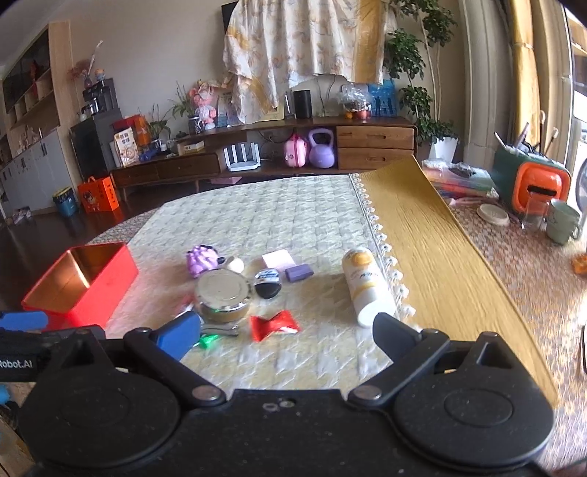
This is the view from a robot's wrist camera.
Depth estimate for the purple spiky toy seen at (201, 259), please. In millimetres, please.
391 mm
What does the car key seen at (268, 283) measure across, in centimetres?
3.7 cm
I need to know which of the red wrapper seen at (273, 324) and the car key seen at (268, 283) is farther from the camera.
the car key
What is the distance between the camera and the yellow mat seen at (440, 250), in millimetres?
407 mm
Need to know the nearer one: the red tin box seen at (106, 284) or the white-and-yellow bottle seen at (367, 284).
the white-and-yellow bottle
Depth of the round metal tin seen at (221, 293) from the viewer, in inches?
13.1 in
